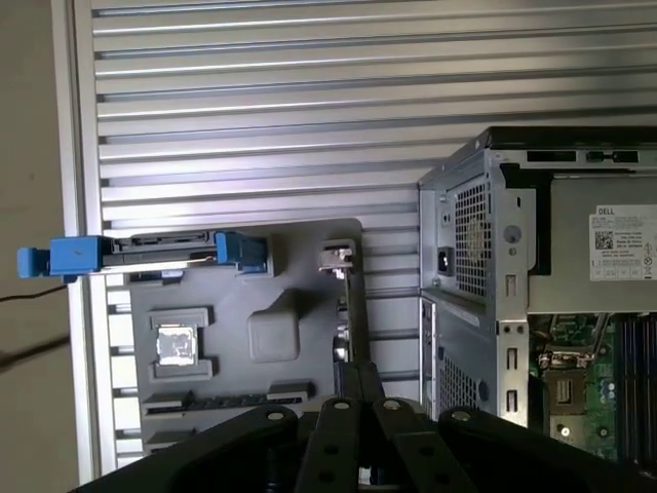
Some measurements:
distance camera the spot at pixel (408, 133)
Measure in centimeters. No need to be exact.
~38 centimeters
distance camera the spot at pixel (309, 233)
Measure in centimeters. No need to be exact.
~37 centimeters
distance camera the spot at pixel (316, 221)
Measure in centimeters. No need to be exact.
~37 centimeters
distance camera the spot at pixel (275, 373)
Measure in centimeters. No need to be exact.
~37 centimeters
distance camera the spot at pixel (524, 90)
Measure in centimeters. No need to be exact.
~38 centimeters
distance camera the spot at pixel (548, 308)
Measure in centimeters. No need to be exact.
~22 centimeters
